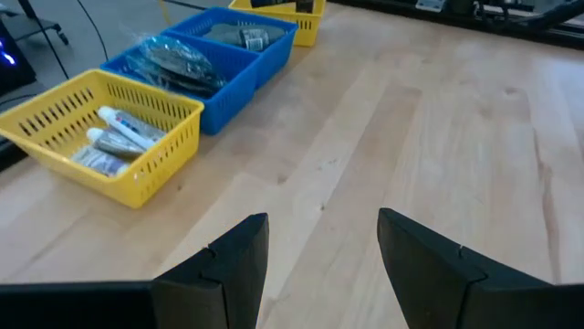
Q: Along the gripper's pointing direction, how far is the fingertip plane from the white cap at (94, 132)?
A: 20.3 centimetres
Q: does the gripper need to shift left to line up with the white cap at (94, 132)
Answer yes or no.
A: yes
